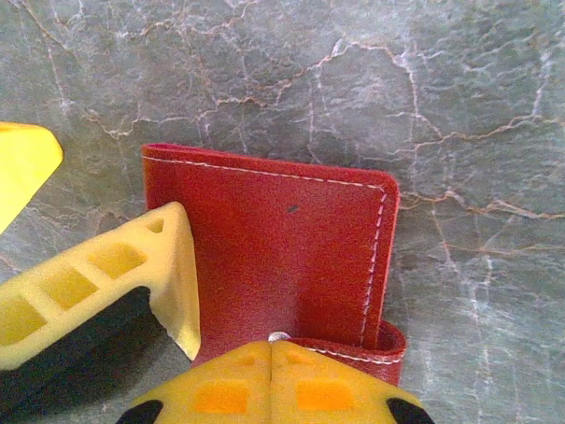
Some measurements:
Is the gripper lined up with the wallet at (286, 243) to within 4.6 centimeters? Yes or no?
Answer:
Yes.
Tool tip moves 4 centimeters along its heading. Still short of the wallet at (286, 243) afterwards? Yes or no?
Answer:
No.
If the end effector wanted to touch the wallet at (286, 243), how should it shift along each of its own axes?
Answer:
0.4 centimeters right, 2.2 centimeters up, 2.0 centimeters forward.
